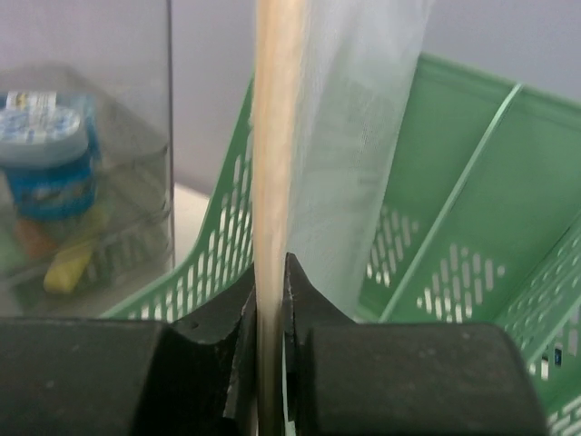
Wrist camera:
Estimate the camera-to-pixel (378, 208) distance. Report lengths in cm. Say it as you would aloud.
Twenty-eight centimetres
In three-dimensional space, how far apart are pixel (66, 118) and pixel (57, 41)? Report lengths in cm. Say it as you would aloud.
Twelve centimetres
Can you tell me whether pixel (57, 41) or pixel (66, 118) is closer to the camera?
Pixel (66, 118)
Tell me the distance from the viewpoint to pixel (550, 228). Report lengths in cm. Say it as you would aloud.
Twenty-six centimetres
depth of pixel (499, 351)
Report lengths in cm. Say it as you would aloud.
Three centimetres
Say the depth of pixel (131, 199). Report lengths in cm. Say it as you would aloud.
Twenty-nine centimetres
